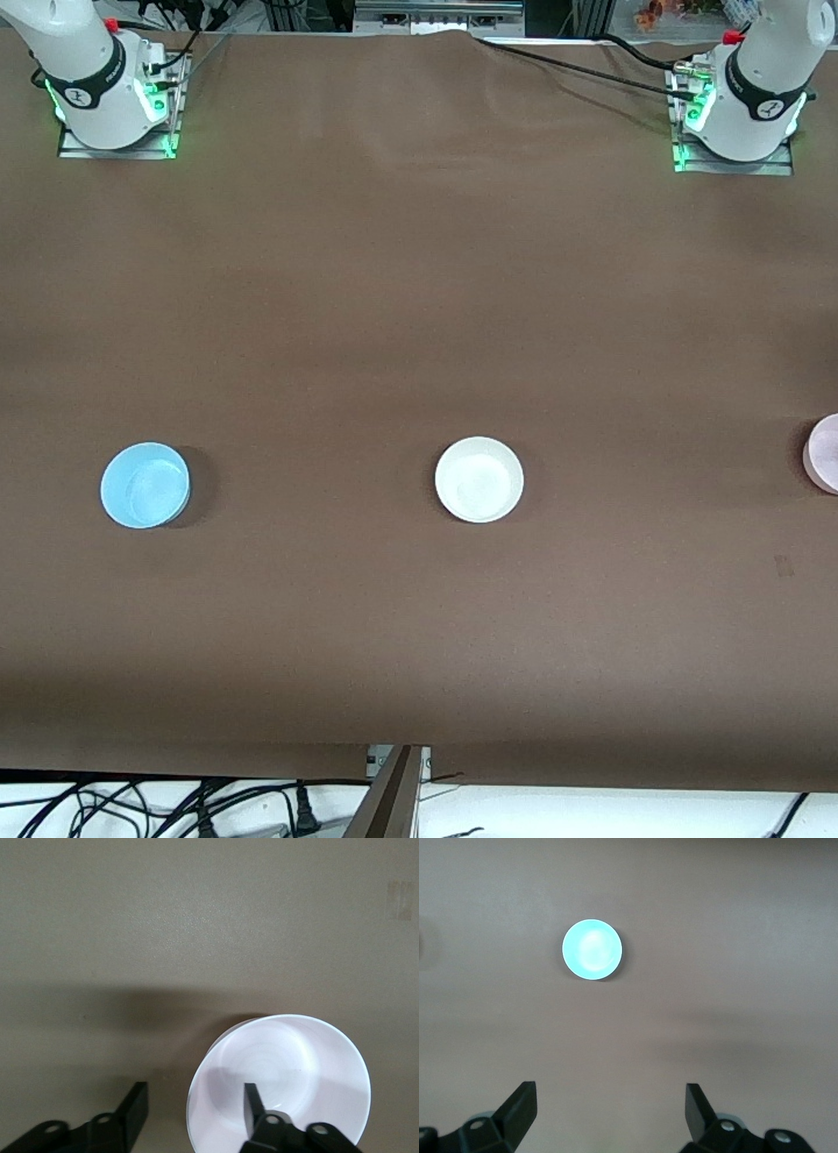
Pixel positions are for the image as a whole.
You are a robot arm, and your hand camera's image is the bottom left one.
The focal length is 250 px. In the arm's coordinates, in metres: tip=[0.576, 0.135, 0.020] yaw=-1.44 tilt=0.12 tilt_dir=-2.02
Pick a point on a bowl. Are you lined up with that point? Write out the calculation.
Bowl: at (294, 1067)
Spot straight below the gripper: (195, 1093)
Gap right in the picture ≈ 0.078 m
Gap up in the picture ≈ 0.003 m
Picture right, in the arm's axes = (cos(yaw), sin(yaw)) = (cos(-1.44), sin(-1.44)) = (0.130, -0.991)
Picture up, in the arm's axes = (-sin(yaw), cos(yaw)) = (0.991, 0.130)
Move = gap right × picture right + gap up × picture up = 0.078 × (0.130, -0.991) + 0.003 × (0.991, 0.130) = (0.013, -0.077) m
Target = tip + move = (0.576, 0.135) + (0.013, -0.077) = (0.589, 0.058) m
Distance to move = √(0.013² + (-0.077)²) = 0.078 m
Lined up (within 0.02 m)? 0.078 ≥ 0.02, so no
